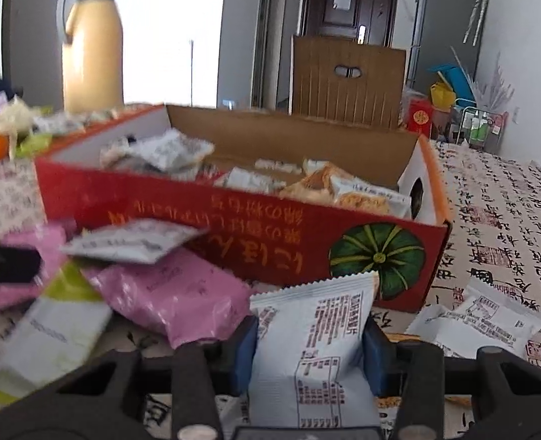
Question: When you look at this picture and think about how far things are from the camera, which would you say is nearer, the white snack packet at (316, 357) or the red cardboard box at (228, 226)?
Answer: white snack packet

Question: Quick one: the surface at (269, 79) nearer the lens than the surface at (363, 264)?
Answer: No

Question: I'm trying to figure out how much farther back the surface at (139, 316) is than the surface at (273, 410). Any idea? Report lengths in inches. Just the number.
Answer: 3.3

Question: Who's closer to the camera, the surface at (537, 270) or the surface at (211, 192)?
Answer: surface at (211, 192)

